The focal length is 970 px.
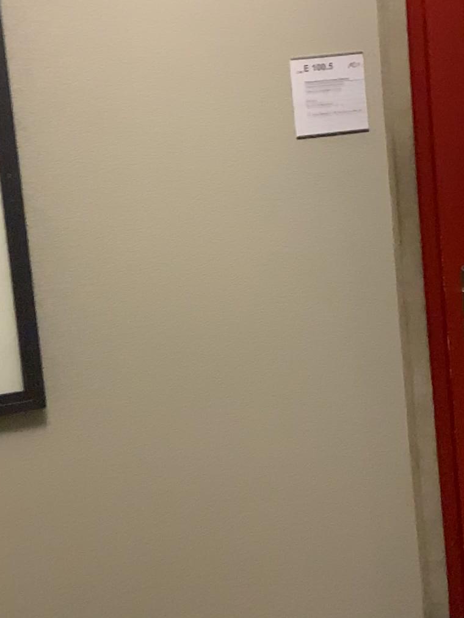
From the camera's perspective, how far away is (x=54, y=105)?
2.41 meters

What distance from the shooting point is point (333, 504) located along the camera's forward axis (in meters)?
2.77

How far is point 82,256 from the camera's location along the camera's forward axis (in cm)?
248

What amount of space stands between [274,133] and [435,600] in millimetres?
1408

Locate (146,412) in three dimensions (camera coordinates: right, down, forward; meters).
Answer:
(-0.23, 0.27, 2.59)

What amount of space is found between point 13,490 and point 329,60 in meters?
1.40

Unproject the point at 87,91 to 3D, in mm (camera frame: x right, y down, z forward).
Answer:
(-368, -549, 2422)

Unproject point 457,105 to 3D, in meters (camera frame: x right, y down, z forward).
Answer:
(0.65, -0.58, 2.77)

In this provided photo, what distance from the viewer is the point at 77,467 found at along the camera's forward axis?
2556 mm

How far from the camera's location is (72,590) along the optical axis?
2600mm

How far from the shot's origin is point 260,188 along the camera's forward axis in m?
2.58

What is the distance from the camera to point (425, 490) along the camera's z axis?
2.81 meters

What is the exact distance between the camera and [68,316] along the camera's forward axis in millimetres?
2490

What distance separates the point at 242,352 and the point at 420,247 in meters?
0.61

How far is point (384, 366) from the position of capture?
109 inches
